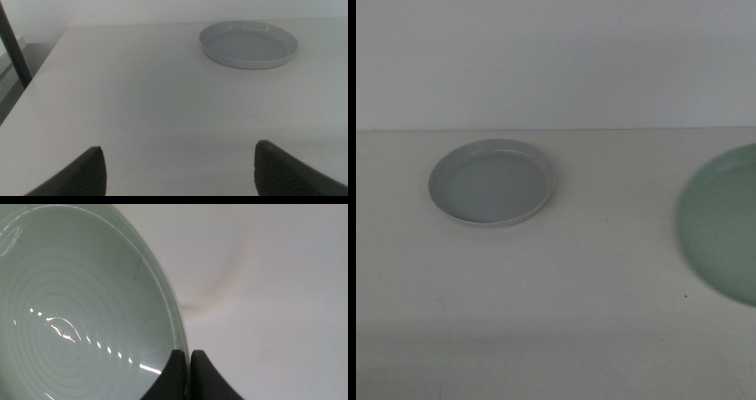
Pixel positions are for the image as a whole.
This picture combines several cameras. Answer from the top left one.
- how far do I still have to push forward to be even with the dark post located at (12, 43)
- roughly 0.27 m
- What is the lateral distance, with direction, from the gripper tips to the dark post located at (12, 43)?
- left 0.25 m
